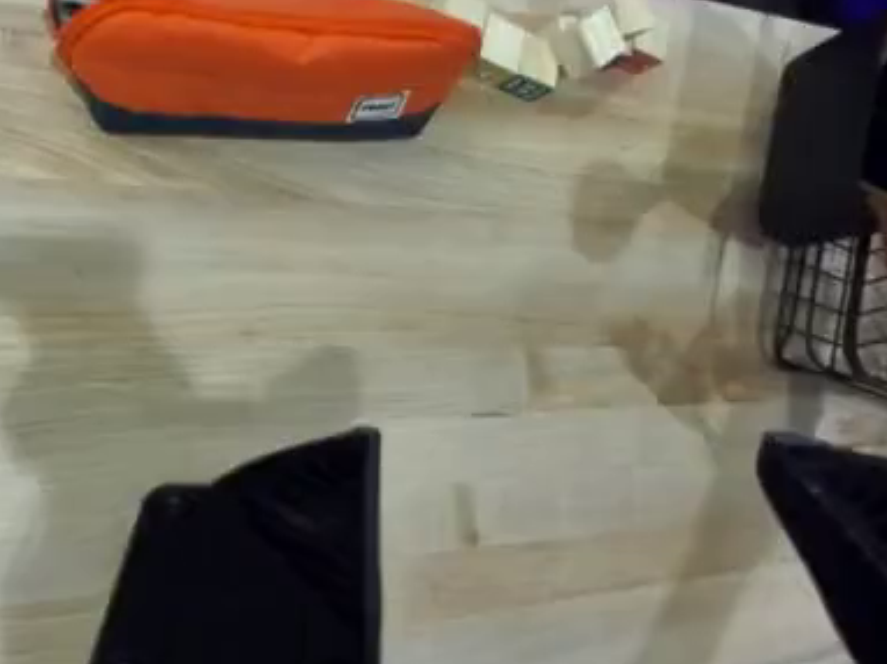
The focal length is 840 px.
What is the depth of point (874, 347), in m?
0.754
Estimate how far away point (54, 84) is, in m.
0.463
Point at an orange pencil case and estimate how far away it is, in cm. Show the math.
Position in the image: (263, 56)
Edge pixels: (55, 49), (475, 64)
Size in the image = √((475 − 55)² + (64 − 49)²) = 420 px
True size ≈ 22.7 cm
Distance from the camera = focal length × true size ÷ size in the image = 840 × 22.7 ÷ 420 = 45.4 cm
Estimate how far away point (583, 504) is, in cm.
61.9
